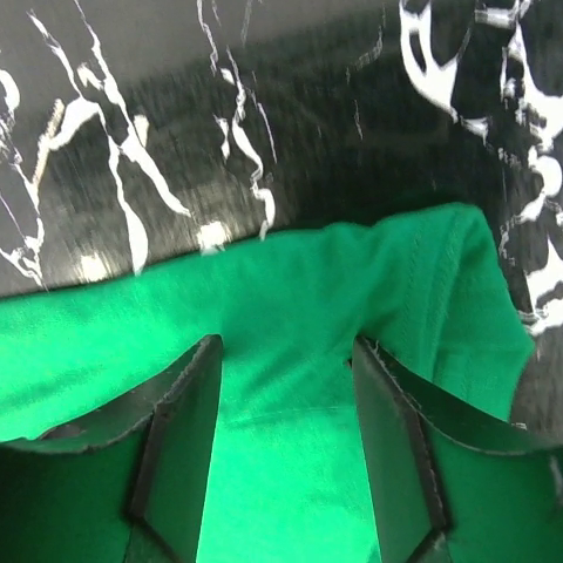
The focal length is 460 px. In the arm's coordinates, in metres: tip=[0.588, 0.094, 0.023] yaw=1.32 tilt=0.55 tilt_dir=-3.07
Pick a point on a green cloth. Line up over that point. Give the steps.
Green cloth: at (8, 368)
Spot straight below the gripper: (287, 341)
Gap right in the picture ≈ -0.114 m
Gap up in the picture ≈ -0.023 m
Picture right, in the arm's axes = (cos(yaw), sin(yaw)) = (cos(1.32), sin(1.32)) = (0.248, 0.969)
Picture up, in the arm's axes = (-sin(yaw), cos(yaw)) = (-0.969, 0.248)
Move = gap right × picture right + gap up × picture up = -0.114 × (0.248, 0.969) + (-0.023) × (-0.969, 0.248) = (-0.006, -0.116) m
Target = tip + move = (0.588, 0.094) + (-0.006, -0.116) = (0.582, -0.022) m
Distance to move = √((-0.006)² + (-0.116)²) = 0.116 m
Lined up to begin with (within 0.02 m)? 0.116 ≥ 0.02, so no
